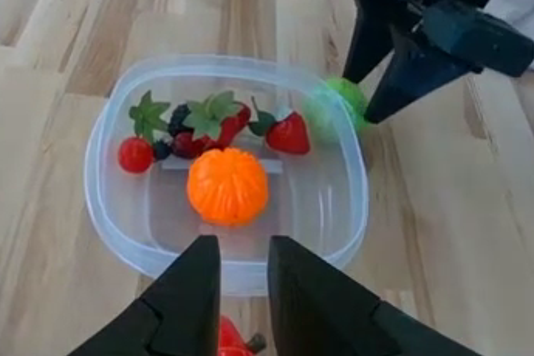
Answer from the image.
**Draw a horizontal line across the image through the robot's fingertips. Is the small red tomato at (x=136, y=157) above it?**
Yes.

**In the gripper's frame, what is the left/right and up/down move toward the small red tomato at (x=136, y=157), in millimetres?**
It's 59 millimeters left and 50 millimeters down.

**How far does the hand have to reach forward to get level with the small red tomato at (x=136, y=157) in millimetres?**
230 millimeters.

